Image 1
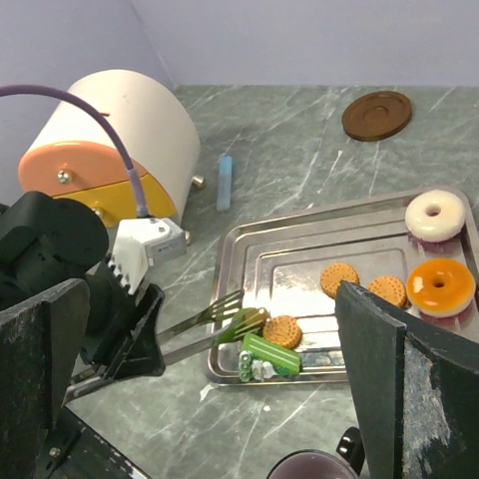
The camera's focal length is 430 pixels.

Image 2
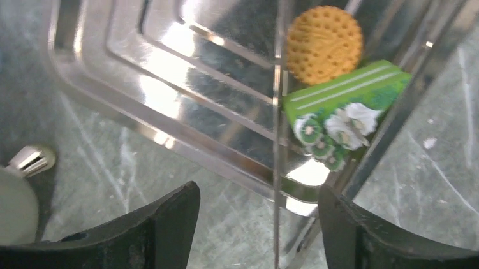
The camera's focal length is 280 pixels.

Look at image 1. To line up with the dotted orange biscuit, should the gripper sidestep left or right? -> Right
